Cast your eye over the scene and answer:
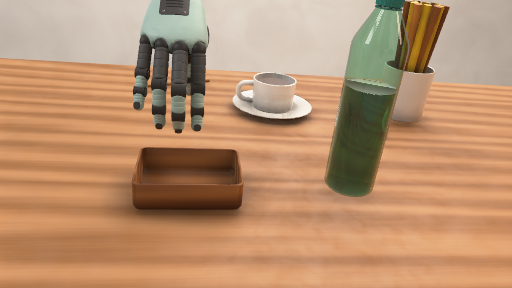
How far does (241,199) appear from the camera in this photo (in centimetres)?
53.2

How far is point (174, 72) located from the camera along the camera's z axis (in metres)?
0.444

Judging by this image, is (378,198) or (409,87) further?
(409,87)

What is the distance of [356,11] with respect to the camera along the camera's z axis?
281.0 cm

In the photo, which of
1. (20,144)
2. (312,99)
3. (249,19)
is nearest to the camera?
(20,144)

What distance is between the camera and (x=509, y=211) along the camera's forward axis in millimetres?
601

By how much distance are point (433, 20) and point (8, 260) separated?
0.794 m

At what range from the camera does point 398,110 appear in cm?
86.8

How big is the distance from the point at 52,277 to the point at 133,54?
8.307 feet

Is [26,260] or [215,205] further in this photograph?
[215,205]

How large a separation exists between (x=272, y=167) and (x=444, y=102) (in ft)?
1.991

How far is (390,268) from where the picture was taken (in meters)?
0.468

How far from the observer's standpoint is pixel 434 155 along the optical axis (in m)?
0.748

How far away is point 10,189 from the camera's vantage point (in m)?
0.533

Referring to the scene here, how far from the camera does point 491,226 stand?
56.2 cm

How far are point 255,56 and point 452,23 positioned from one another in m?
1.443

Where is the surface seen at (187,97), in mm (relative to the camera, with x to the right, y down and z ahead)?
(-150, -102, 892)

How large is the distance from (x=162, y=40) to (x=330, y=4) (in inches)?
99.74

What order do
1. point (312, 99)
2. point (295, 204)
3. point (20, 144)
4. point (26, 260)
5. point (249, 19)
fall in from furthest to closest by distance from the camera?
point (249, 19) > point (312, 99) > point (20, 144) > point (295, 204) > point (26, 260)

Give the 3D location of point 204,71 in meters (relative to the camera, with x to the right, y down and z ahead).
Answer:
(-0.059, -0.083, 0.464)

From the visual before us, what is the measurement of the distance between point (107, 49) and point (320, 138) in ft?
7.626

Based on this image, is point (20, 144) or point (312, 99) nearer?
point (20, 144)

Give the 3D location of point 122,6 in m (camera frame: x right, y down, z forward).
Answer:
(-0.852, -0.878, 2.605)
